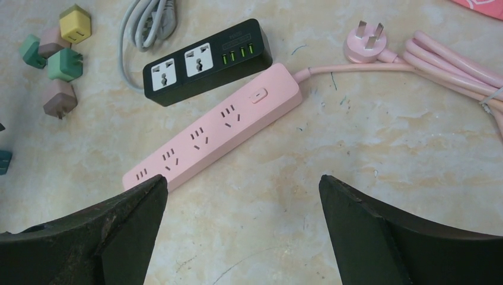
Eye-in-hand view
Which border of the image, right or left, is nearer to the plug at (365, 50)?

right

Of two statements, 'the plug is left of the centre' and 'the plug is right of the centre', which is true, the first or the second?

the second

